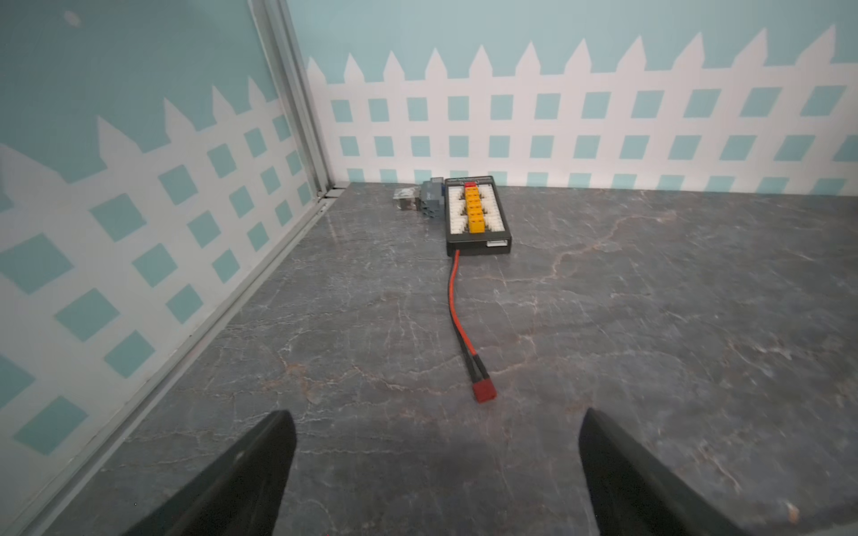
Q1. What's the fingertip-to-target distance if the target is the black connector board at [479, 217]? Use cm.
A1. 25.0 centimetres

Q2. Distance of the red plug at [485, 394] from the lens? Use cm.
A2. 20.0 centimetres

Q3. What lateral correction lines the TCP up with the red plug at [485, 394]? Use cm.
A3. Right: 3.4 centimetres

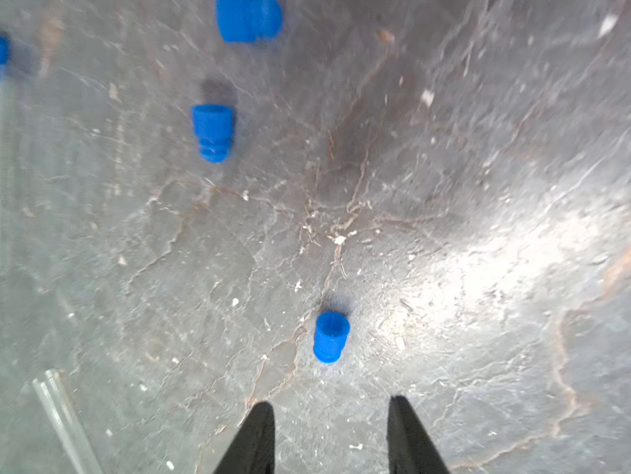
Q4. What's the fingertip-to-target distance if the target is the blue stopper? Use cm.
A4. 6.1 centimetres

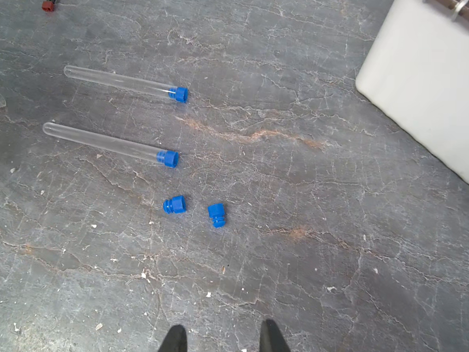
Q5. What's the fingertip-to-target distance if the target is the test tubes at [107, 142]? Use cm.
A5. 27.3 centimetres

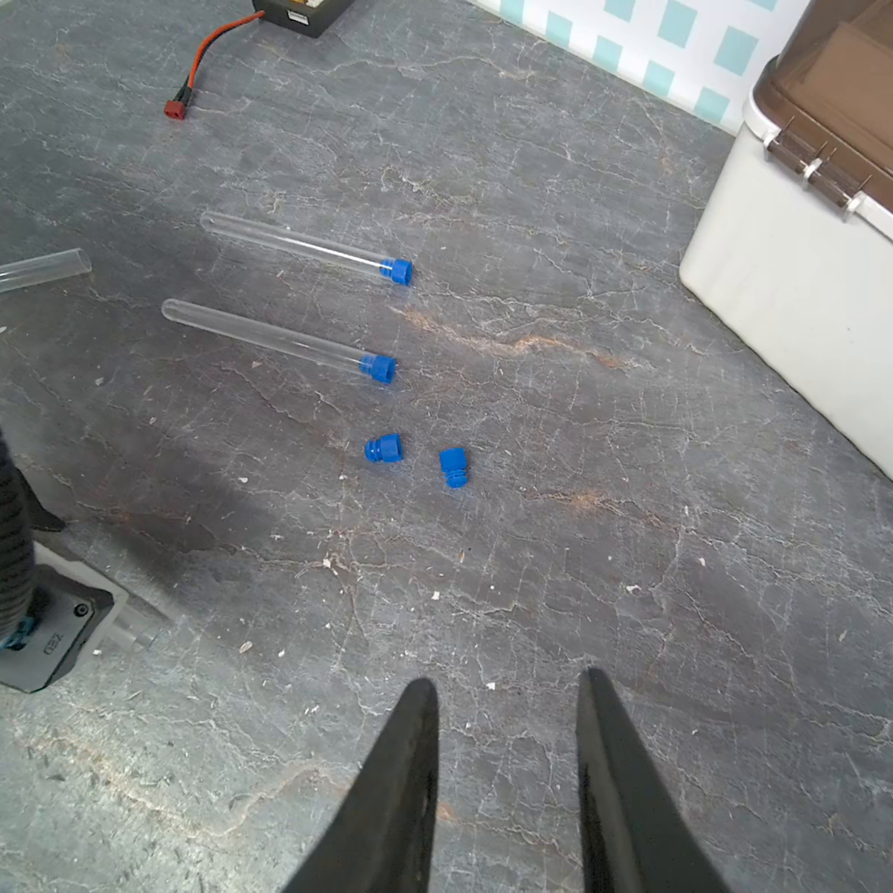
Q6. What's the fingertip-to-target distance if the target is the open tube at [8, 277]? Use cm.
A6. 43.6 centimetres

